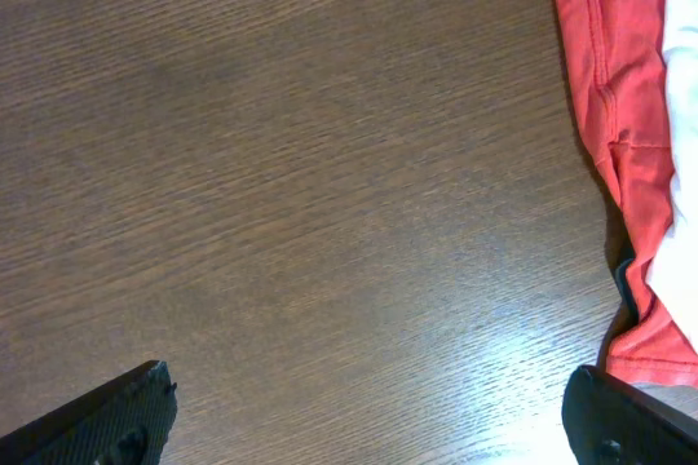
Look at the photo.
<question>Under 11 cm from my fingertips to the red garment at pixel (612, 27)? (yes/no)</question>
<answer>No</answer>
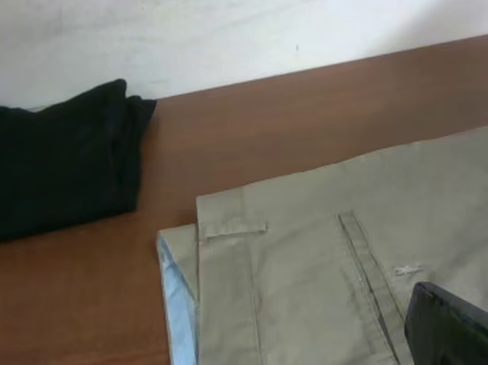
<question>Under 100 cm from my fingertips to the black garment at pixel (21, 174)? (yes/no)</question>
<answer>Yes</answer>
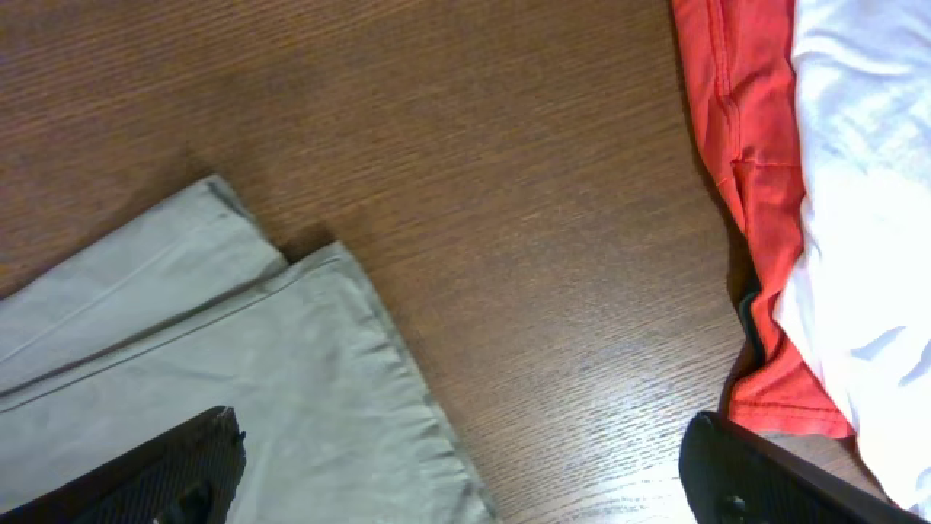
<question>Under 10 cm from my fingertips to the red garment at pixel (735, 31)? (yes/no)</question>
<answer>No</answer>
